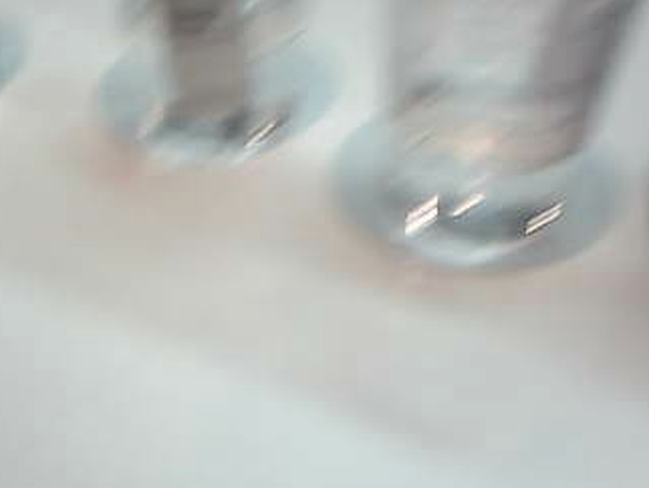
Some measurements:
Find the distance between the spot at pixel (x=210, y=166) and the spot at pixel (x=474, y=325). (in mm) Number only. 120
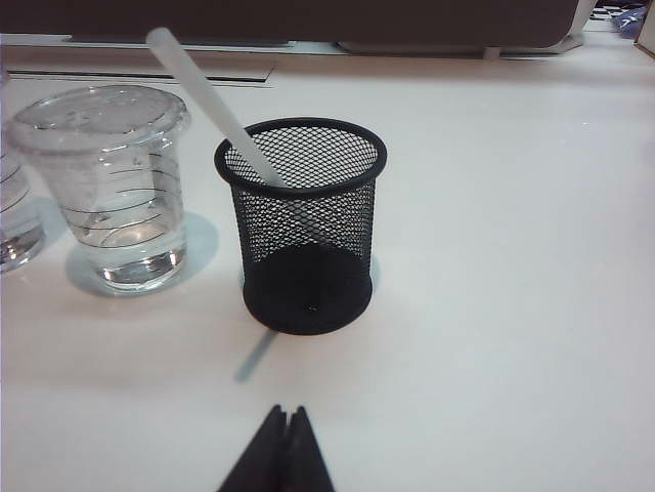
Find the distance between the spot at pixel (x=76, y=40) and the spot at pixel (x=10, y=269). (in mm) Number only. 605
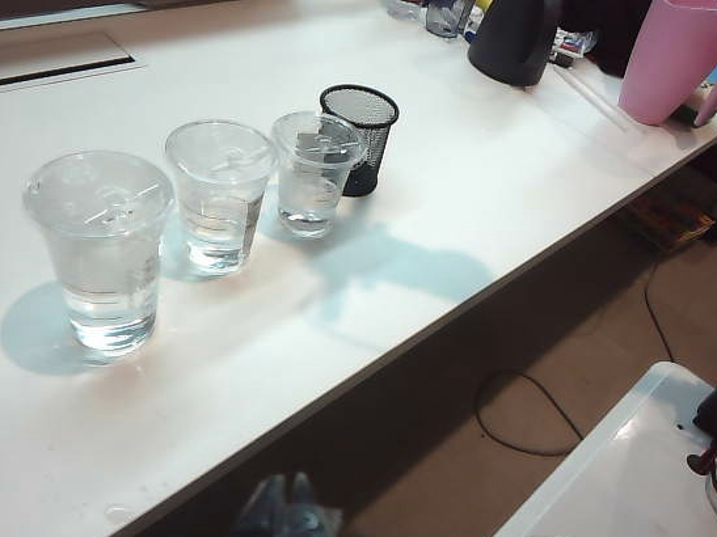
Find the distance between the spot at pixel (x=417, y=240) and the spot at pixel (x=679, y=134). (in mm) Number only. 637
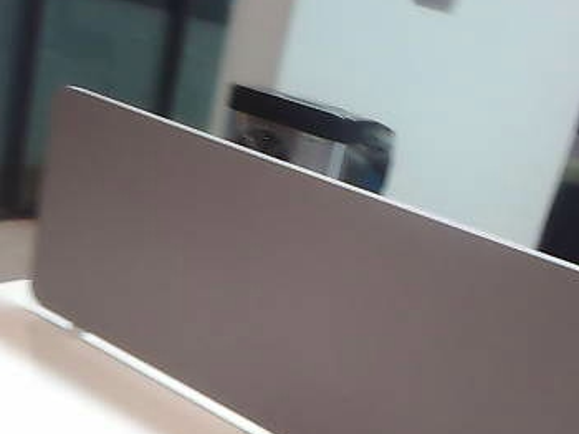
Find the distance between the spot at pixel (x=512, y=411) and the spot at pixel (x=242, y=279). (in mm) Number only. 348
